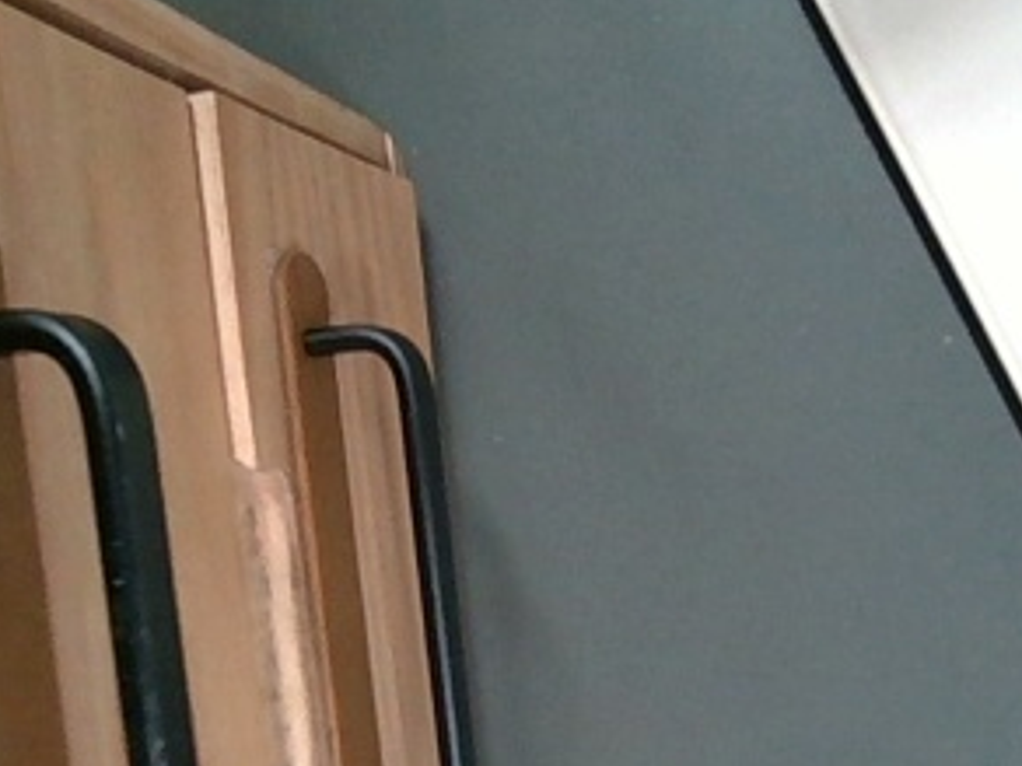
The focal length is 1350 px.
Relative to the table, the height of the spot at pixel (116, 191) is 211 millimetres.
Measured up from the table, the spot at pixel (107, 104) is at 209 millimetres.
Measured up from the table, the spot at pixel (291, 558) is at 148 millimetres.
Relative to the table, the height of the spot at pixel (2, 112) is 249 millimetres.
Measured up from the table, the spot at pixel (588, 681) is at 0 millimetres.
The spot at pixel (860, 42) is 0 millimetres above the table.
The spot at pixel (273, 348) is 149 millimetres above the table.
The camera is 474 millimetres above the table.
